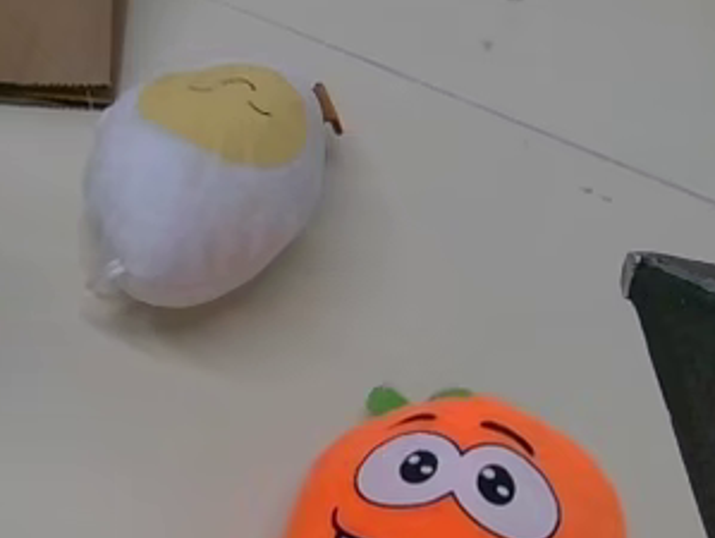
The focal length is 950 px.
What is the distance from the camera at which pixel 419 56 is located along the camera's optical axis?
377mm

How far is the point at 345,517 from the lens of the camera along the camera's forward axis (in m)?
0.183

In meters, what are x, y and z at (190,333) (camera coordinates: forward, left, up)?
(0.260, 0.047, -0.018)

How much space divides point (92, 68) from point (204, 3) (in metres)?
0.079

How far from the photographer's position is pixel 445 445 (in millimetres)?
193

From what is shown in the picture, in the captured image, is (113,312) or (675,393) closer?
(675,393)

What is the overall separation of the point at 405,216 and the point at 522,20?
5.73 inches

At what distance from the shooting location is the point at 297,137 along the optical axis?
0.257 m

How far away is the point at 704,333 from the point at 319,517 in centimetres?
10.9

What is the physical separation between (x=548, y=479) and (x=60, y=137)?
0.612 feet

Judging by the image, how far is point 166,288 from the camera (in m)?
0.234

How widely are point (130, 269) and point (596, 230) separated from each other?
170 mm

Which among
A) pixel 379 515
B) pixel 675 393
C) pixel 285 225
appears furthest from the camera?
pixel 285 225

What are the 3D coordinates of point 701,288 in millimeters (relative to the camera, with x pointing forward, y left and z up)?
(94, -31, -2)

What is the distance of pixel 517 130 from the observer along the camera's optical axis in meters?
0.360

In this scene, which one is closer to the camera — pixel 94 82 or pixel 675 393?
pixel 675 393

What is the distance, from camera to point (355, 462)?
196mm

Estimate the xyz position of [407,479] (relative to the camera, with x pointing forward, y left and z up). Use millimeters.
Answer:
(187, -9, -40)

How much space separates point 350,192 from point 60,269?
0.099 metres

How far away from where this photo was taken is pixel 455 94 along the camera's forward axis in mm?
367

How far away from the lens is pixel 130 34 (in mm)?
342

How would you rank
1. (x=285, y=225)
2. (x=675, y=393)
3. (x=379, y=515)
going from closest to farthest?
(x=675, y=393) → (x=379, y=515) → (x=285, y=225)

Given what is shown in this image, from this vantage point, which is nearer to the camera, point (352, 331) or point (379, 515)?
point (379, 515)
